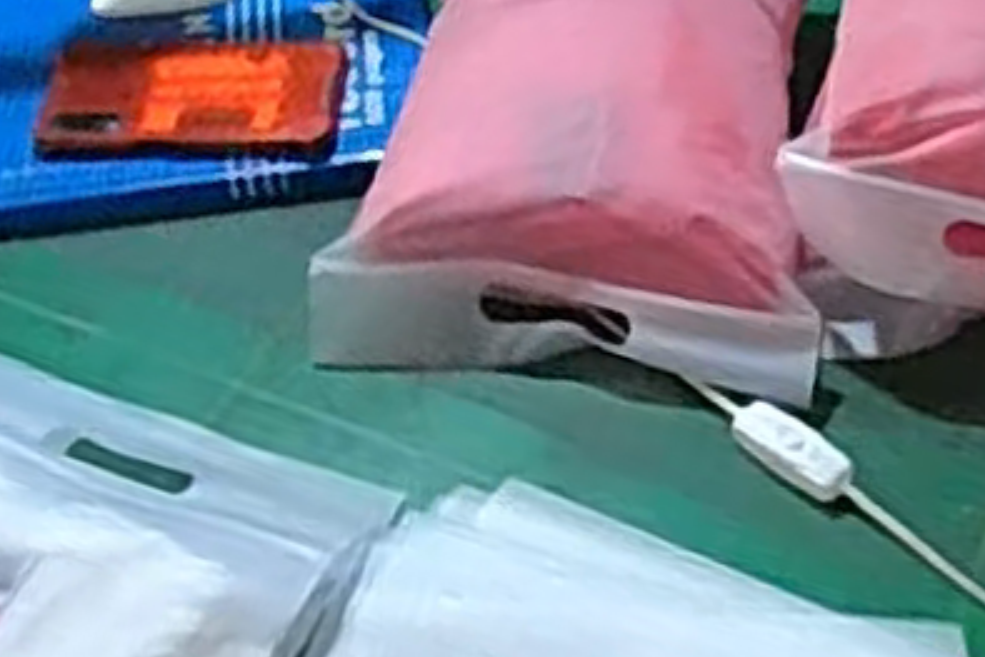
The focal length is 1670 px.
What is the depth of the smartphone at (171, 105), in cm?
90.5
